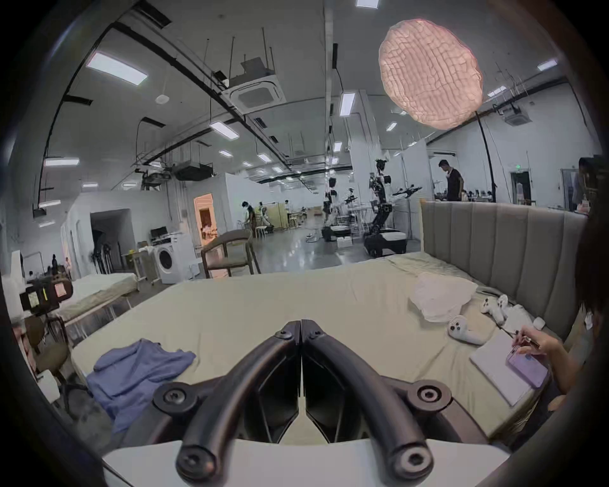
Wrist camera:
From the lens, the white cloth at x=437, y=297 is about 0.5 meters away.
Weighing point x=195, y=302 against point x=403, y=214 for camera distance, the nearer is point x=195, y=302.
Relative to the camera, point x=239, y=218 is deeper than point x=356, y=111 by 2.3 meters.
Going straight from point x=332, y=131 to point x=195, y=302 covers 8.0 meters.
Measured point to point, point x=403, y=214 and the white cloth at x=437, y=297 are 3.6 meters apart.
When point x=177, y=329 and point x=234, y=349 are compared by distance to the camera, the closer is point x=234, y=349.
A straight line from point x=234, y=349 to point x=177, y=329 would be 0.3 meters long.
